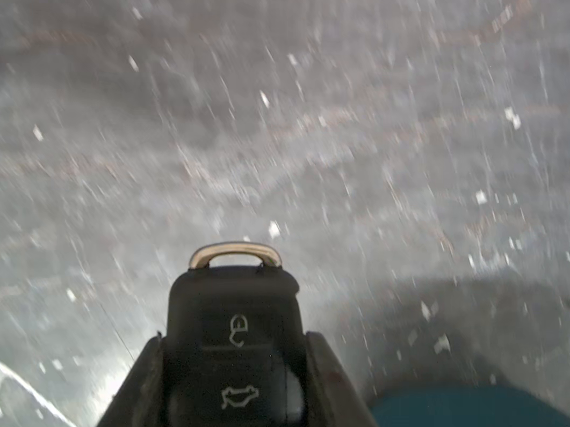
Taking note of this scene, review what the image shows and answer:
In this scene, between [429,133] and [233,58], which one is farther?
[429,133]

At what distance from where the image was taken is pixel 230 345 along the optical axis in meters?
0.085

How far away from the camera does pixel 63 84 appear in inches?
6.36

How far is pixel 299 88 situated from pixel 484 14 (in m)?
0.129

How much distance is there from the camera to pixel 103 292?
18.6 centimetres

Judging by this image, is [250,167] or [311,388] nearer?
[311,388]

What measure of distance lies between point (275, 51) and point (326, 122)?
48 millimetres

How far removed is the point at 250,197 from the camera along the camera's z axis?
20.2 cm

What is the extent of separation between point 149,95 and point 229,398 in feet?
0.473

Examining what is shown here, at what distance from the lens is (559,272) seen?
277mm

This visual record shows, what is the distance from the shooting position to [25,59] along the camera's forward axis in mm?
154

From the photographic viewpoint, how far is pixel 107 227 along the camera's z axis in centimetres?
18.1

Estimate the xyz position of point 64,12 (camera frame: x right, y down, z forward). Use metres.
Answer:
(-0.110, -0.094, 0.155)

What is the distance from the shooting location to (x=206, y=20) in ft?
0.582

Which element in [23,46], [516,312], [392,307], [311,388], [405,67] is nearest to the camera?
[311,388]

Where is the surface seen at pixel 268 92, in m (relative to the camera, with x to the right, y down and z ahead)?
(-0.010, -0.064, 0.195)

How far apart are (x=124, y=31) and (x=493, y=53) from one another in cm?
22.3

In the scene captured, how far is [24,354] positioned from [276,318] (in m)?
0.166

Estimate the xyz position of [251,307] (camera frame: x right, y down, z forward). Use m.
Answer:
(-0.008, 0.020, 0.087)

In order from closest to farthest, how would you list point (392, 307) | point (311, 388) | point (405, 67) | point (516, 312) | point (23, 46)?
point (311, 388)
point (23, 46)
point (405, 67)
point (392, 307)
point (516, 312)

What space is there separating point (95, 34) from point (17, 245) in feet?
0.353

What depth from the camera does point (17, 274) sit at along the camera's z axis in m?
0.172

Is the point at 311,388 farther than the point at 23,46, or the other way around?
the point at 23,46
